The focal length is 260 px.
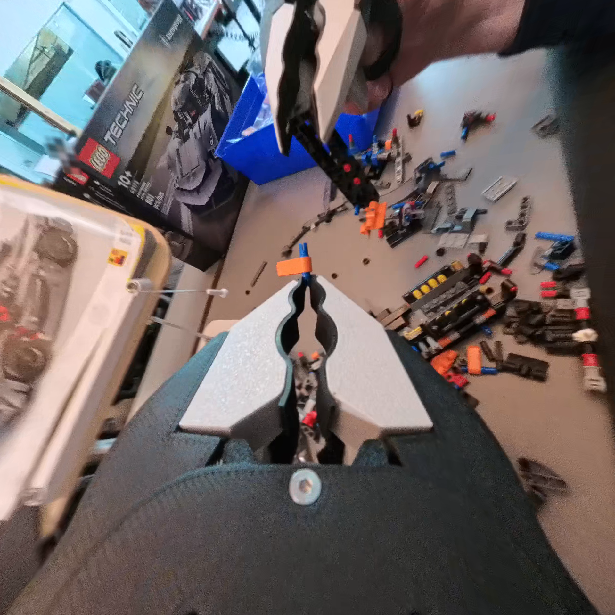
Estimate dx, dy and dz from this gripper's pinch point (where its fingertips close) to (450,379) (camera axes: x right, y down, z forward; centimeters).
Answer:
(12.1, 7.6, 6.6)

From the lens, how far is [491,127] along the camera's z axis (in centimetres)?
28.4

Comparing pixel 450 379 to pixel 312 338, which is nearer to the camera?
pixel 450 379

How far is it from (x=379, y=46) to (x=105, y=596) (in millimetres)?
273

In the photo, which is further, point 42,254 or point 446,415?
point 42,254

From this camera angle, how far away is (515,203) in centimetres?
24.2

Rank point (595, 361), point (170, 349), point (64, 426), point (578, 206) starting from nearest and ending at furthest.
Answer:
point (595, 361), point (578, 206), point (64, 426), point (170, 349)

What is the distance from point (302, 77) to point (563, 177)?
0.780 feet

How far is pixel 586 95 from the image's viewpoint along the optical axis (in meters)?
0.22

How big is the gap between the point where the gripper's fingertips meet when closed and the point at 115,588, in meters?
0.13

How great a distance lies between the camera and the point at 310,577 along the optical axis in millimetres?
39

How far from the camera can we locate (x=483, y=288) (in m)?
0.20

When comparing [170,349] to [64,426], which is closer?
[64,426]

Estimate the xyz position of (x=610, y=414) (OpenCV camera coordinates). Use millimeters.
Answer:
(192, 68, 164)

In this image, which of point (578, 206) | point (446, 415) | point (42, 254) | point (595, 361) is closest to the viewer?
point (446, 415)

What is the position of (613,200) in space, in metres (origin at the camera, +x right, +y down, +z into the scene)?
(0.219, -0.077, 0.185)

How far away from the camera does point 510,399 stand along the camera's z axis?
195 mm

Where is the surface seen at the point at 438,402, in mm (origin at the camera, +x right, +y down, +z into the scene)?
(35, 25, 69)

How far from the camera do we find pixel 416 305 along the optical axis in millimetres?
236

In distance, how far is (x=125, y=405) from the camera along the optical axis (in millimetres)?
1352

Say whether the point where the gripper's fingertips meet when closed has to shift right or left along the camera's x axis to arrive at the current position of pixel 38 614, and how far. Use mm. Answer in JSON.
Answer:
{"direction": "left", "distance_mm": 40}

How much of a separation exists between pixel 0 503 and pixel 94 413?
0.08 meters

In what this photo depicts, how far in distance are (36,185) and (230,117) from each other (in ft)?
1.20

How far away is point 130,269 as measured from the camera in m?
0.26

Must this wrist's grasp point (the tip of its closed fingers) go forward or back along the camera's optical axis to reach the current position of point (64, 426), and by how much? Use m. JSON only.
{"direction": "forward", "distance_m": 0.073}

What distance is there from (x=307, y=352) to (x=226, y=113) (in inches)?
21.61

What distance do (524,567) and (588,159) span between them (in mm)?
296
